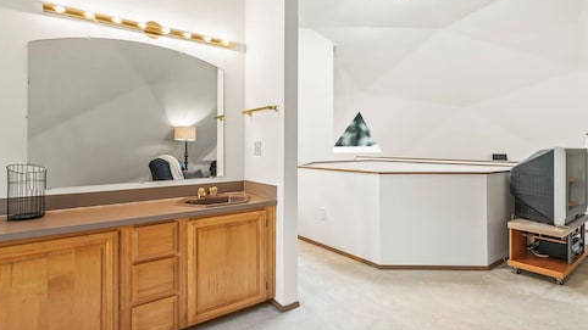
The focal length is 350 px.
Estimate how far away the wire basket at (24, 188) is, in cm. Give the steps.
Edges: (26, 163), (26, 220)
True size ≈ 33.4 cm
Apparent size = 220 − 163 = 57 px
Depth = focal length × true size / apparent size = 350 × 33.4 / 57 = 205.1 cm
